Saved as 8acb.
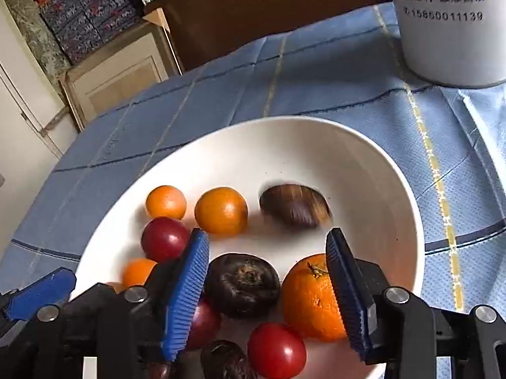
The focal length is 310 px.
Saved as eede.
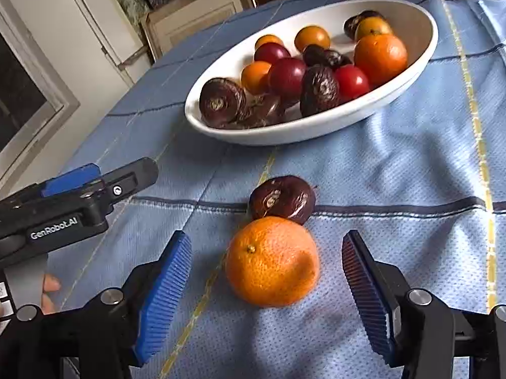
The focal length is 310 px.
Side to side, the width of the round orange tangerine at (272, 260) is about 46 mm.
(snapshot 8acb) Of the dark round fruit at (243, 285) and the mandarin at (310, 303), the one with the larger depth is the dark round fruit.
